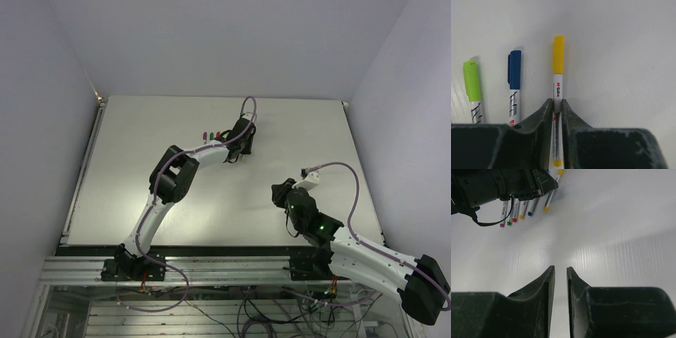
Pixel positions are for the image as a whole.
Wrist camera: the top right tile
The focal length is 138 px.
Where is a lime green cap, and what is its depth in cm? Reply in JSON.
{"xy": [472, 81], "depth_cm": 14.0}
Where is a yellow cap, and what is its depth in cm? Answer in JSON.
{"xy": [558, 54], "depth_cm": 15.0}
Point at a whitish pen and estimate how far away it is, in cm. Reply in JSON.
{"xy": [557, 88], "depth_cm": 14.9}
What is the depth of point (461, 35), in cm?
14.8
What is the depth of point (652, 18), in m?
0.177
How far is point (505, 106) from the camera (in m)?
0.151
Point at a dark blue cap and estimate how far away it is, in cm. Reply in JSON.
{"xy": [515, 68], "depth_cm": 14.6}
